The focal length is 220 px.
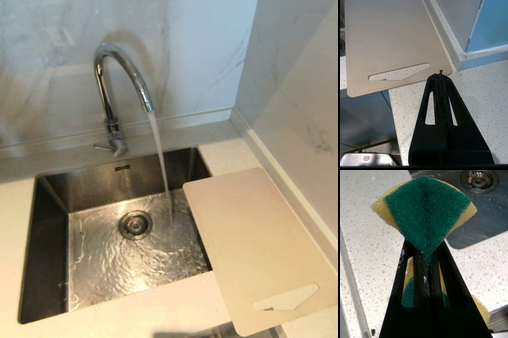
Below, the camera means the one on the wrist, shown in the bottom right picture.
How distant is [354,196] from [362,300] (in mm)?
197

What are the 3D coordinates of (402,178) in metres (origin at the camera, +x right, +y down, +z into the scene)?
(-0.041, -0.141, 0.409)

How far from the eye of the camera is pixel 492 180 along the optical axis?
692mm

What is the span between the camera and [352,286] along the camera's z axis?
0.983 ft

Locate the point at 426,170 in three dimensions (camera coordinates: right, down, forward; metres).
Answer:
(0.007, -0.275, 0.719)

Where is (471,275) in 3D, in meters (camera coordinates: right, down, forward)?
(0.066, 0.031, 0.320)

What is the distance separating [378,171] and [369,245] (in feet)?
0.535

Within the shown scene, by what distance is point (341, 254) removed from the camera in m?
0.302

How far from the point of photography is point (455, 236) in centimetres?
61.3

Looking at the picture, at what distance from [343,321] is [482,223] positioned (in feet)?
1.573

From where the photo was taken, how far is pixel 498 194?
0.669 m

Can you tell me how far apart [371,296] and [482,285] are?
0.158 meters

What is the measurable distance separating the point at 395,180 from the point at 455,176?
0.349m

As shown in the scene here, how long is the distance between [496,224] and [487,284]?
13.84 inches

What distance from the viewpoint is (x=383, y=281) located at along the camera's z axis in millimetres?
325

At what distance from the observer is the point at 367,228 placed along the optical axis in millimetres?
366

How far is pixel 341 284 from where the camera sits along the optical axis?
287 mm

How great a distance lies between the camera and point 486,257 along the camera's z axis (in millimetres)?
331
